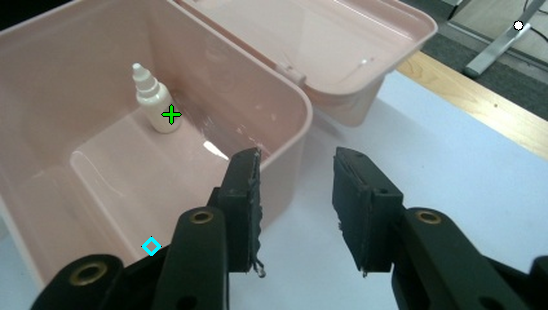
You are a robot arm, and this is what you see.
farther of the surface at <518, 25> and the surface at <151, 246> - the surface at <518, 25>
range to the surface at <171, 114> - 29.0 centimetres
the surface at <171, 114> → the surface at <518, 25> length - 165.2 centimetres
